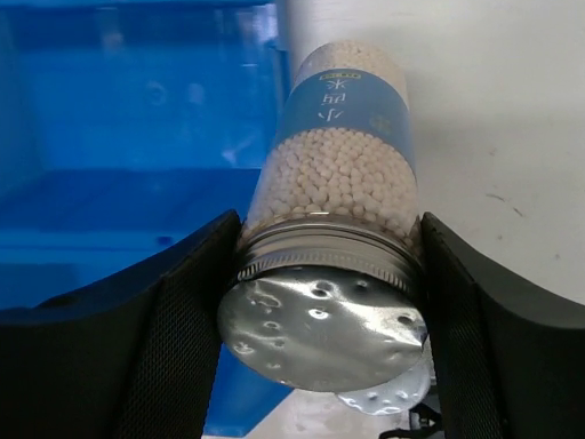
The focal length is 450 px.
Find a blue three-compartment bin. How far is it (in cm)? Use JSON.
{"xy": [136, 82], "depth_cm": 34.9}
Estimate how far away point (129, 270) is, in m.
0.09
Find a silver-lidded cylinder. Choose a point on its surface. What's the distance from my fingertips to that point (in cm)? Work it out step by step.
Where the fingertips would meet: at (329, 222), depth: about 14.9 cm
Silver-lidded cylinder: at (321, 308), depth: about 11.4 cm
Forward = object depth - fingertip depth = 11.4 - 14.9 = -3.5 cm
Right of the fingertips: about -0.1 cm
Down from the fingertips: about 1.8 cm
Straight-line distance = sqrt(forward^2 + right^2 + down^2) = sqrt((-3.5)^2 + (-0.1)^2 + 1.8^2) = 3.9 cm
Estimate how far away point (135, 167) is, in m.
0.38
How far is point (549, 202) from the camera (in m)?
0.35
